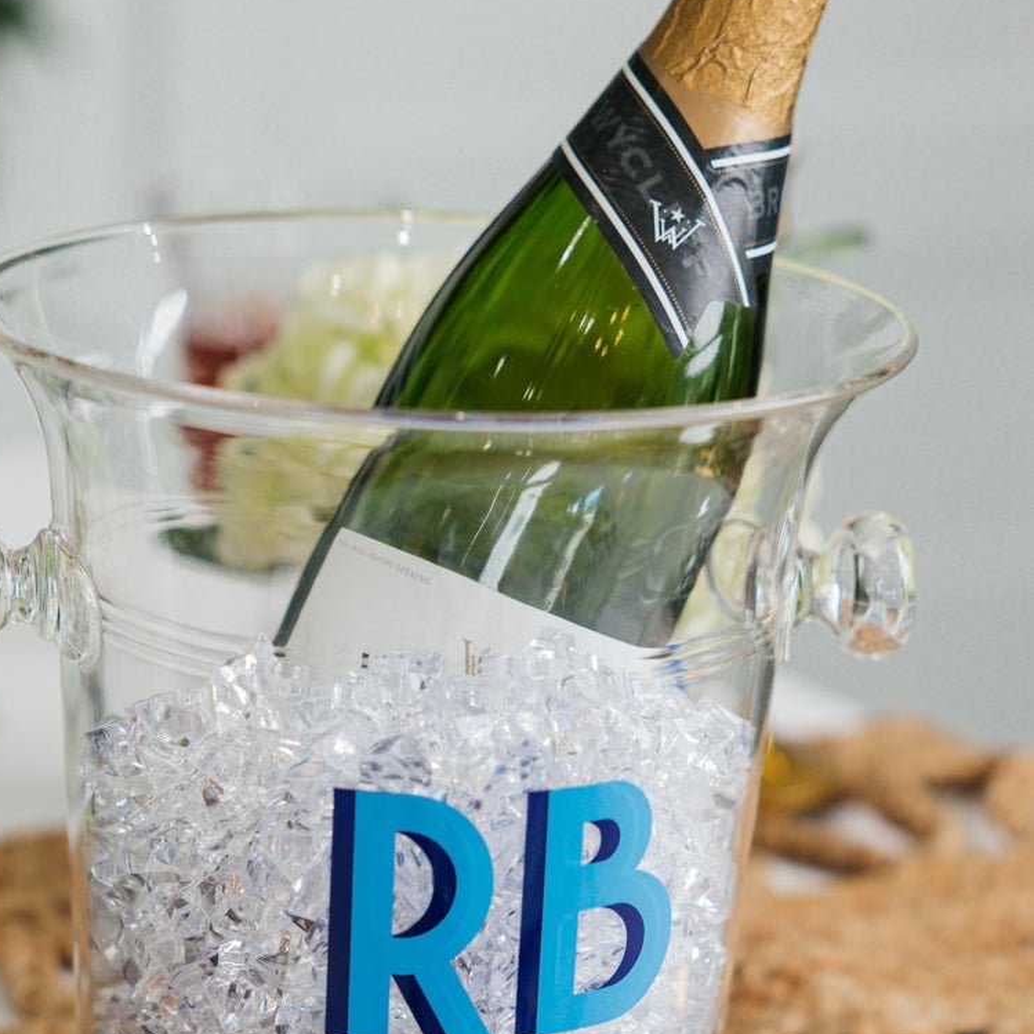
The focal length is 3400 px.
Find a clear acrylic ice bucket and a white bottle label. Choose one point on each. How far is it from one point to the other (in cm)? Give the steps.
Clear acrylic ice bucket: at (394, 786), depth: about 70.9 cm
White bottle label: at (416, 613), depth: about 73.4 cm
Gap across the image: about 3.7 cm
Depth gap = 73.4 - 70.9 = 2.5 cm
Straight-line distance = sqrt(gap across the image^2 + depth gap^2) = sqrt(3.7^2 + 2.5^2) = 4.5 cm
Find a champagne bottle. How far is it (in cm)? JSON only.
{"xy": [631, 253], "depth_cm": 81.6}
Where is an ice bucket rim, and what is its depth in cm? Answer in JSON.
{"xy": [394, 418], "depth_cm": 66.0}
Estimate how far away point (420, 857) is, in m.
0.713
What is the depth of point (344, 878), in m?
0.710
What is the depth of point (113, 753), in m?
0.751
